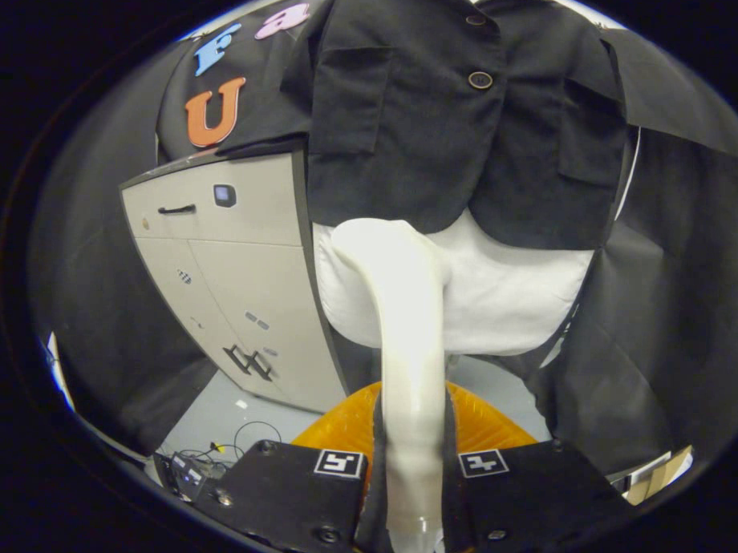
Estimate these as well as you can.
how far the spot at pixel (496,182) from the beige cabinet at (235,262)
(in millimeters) It's about 410 mm.
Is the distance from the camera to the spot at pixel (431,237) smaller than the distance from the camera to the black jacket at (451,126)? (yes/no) No.
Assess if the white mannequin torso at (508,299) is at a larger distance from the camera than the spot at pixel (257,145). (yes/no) Yes.
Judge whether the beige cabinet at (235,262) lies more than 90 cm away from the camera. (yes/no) No.
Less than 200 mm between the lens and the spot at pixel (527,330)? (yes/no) No.
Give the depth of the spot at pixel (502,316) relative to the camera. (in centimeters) Estimated at 32.5 cm.
